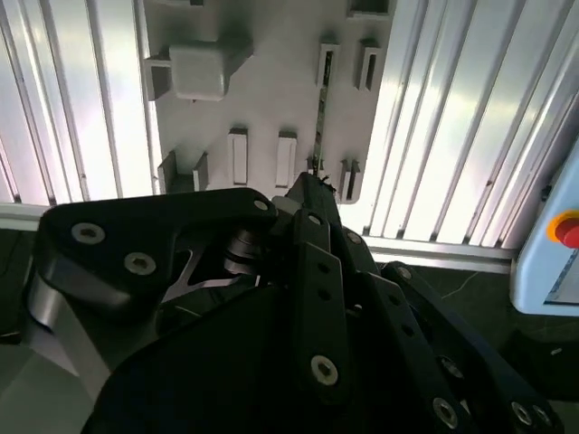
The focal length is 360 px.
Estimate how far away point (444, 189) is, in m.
0.387
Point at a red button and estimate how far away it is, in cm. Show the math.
Pixel: (567, 230)
Edge pixels: (567, 219), (567, 246)
Size in the image = 246 - 219 = 27 px
Real size ~ 2.7 cm
Depth = focal length * real size / size in the image = 360 * 2.7 / 27 = 36.0 cm
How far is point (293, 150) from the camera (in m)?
0.345
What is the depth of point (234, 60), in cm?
21.8
